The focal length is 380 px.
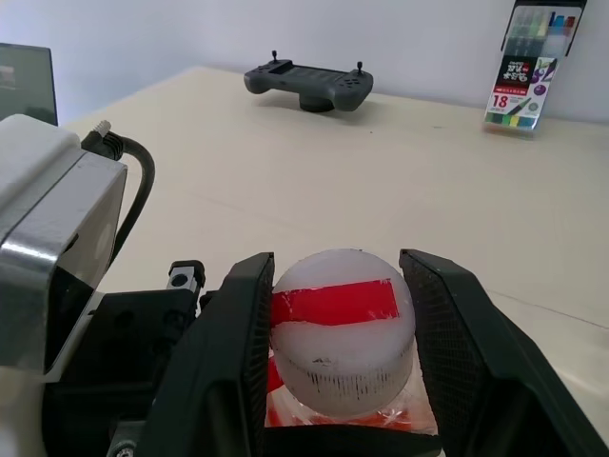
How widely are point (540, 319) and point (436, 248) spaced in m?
0.10

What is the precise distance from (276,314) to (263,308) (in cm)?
1.3

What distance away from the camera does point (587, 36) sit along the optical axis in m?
0.49

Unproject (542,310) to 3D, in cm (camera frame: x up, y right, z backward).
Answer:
(-6.4, 18.6, -28.6)

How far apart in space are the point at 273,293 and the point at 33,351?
0.06 meters

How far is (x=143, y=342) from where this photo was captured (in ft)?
0.36

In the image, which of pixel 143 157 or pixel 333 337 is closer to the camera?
pixel 333 337

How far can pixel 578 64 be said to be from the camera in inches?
20.29

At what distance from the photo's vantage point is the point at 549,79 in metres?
0.48

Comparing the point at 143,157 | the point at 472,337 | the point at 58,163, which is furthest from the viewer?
the point at 143,157

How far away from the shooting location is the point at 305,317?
3.35 inches

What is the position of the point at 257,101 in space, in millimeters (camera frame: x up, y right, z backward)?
(227, -78, -667)

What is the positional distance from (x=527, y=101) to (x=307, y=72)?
32.8 cm

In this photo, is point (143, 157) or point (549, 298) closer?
point (143, 157)

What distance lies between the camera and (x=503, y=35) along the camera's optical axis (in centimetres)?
54.1

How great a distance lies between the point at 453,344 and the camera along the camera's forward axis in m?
0.07

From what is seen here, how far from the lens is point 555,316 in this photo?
0.28 meters
